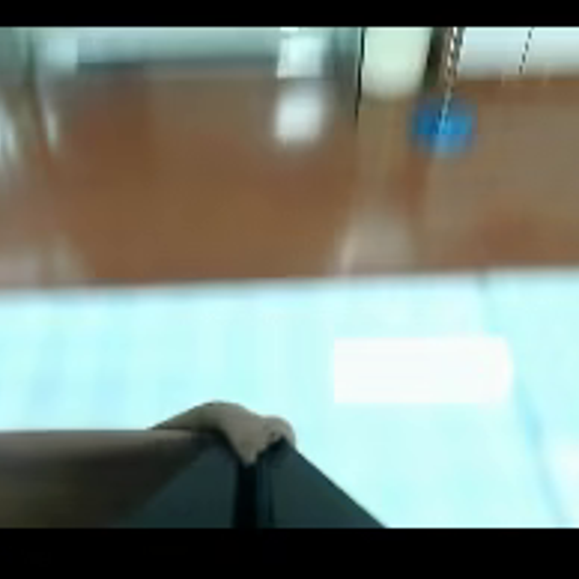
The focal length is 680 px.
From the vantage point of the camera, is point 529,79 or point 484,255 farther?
point 529,79

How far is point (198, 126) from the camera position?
3.855ft

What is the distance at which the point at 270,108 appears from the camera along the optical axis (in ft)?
3.980

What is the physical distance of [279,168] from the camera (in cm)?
109.6

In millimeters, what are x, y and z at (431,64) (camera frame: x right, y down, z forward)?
(255, -407, 1275)

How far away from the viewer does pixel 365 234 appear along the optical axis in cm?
99.1

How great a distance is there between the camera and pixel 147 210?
102.1cm

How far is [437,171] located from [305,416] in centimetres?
50.2

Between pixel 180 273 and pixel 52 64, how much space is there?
0.610 metres

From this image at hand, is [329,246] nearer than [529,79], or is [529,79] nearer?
[329,246]

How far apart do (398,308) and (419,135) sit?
1.286ft

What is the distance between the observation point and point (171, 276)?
92.9 centimetres

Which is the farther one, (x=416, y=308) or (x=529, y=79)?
(x=529, y=79)

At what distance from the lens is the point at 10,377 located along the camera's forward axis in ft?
2.648

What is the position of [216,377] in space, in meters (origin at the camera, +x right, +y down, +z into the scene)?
(-0.088, 0.106, 0.813)

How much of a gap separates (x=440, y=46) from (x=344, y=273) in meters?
0.547

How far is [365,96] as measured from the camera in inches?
48.80

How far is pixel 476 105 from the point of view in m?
1.222

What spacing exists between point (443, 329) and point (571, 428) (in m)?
0.184

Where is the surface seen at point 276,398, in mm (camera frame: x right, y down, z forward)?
(-16, 127, 793)

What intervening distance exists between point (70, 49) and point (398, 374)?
882 millimetres
